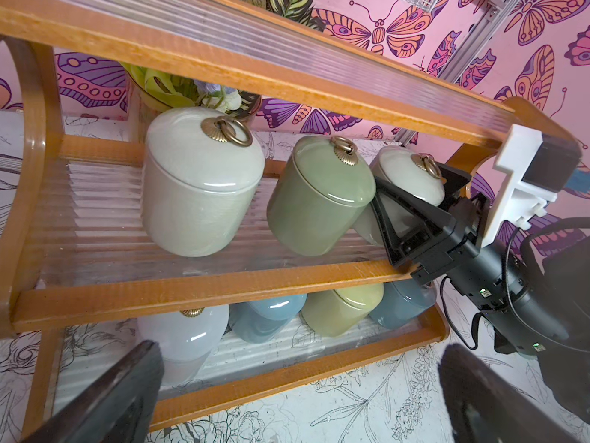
Prompt: The tea canisters seen at 202,192: still ahead of the fingertips after they advance 5 cm in the direction they face?
Response: yes

Prompt: Looking through the wrist camera, do I go up or down to face the tea canisters seen at 202,192 head-on?
Response: up

Prompt: Q: lateral offset of the tea canisters seen at 202,192 from the end effector's fingertips. In centimeters, please.
Response: left: 5.7 cm

